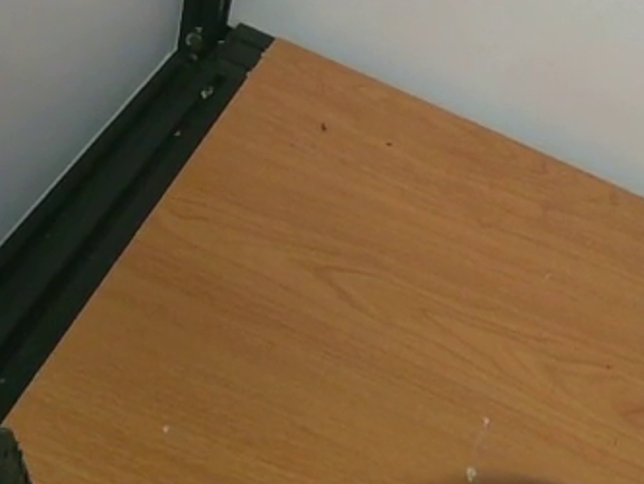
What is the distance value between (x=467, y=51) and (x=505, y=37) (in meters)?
0.03

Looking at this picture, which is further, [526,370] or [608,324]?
[608,324]

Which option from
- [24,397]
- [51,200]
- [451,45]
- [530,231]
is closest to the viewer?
[24,397]

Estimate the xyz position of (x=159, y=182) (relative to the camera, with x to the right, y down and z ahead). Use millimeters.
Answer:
(-103, -38, 488)

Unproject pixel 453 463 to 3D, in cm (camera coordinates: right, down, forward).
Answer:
(7.0, 11.7, 40.5)

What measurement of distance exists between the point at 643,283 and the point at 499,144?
0.15m

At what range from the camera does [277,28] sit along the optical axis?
0.61 meters

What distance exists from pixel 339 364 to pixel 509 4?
0.947 feet

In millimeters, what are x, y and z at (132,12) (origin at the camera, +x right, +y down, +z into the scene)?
(-128, -155, 512)

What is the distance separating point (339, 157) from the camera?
52.8 centimetres

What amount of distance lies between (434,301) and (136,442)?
0.20 m

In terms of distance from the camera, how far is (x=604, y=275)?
0.52m

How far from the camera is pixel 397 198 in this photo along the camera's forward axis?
0.52 metres

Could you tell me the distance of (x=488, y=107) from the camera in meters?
0.59

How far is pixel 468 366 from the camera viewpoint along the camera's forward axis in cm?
44.7

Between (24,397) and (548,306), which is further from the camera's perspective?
(548,306)

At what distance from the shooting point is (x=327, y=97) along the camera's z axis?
0.57 metres

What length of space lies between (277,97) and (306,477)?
28.0 centimetres

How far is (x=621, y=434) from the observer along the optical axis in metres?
0.44

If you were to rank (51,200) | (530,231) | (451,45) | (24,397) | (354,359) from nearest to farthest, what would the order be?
(24,397), (354,359), (51,200), (530,231), (451,45)

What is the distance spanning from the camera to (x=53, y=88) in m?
0.45

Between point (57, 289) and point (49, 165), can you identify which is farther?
point (49, 165)

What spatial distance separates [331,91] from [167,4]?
0.454ft
